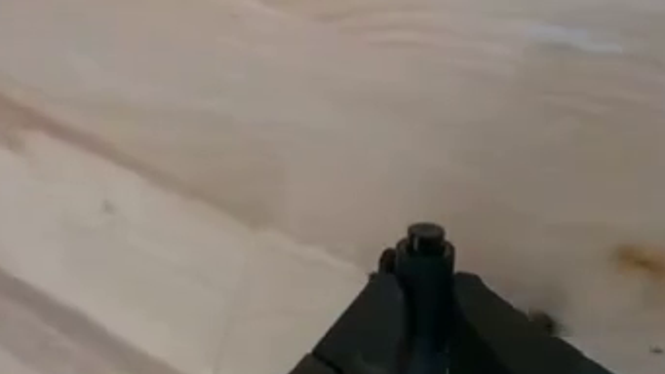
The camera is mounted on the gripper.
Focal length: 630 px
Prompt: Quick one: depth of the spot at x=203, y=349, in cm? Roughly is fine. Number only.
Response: 16

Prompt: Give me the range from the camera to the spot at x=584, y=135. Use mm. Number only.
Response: 118

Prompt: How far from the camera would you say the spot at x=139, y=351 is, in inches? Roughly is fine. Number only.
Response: 7

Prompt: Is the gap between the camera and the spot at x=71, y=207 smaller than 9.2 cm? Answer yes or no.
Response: No

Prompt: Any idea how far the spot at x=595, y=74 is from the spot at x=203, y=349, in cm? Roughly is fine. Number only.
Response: 11

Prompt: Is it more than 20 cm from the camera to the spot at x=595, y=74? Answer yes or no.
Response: No

